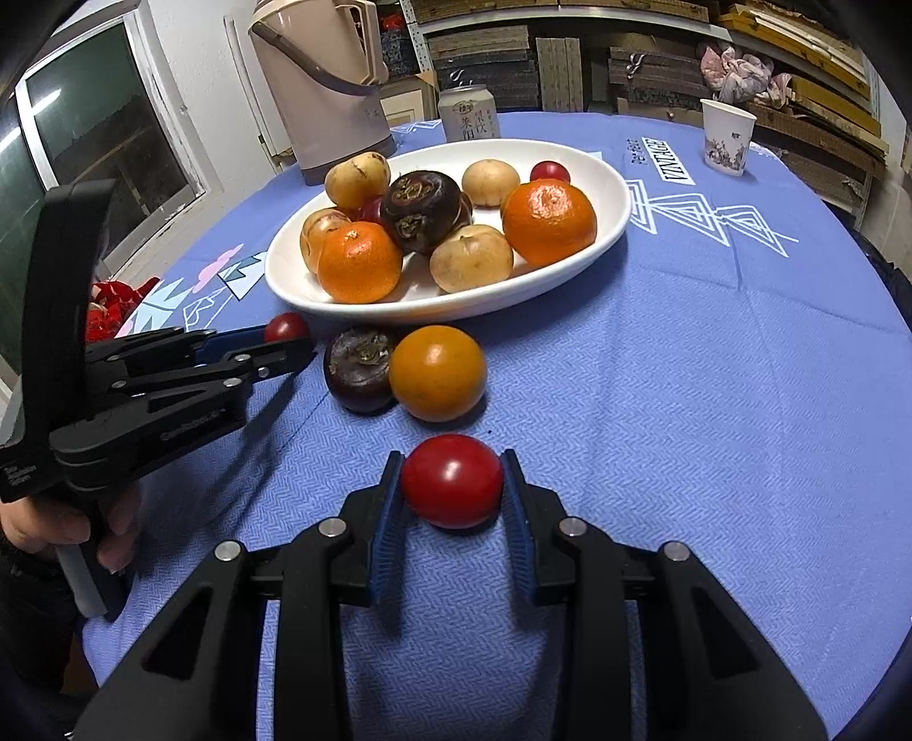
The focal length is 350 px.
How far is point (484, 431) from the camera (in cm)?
14.0
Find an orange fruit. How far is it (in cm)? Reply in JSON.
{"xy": [438, 374], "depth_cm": 12.6}
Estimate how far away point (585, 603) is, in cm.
5.1
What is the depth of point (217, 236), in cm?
41.3
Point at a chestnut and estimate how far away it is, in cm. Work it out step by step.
Location: (359, 371)
Edges: (356, 414), (361, 327)
Span in the image = √((361 − 356)² + (414 − 327)²) = 87 px
Physical span ≈ 4.0 cm
Distance from the camera = focal length × physical span ÷ span in the image = 350 × 4.0 ÷ 87 = 16.1 cm
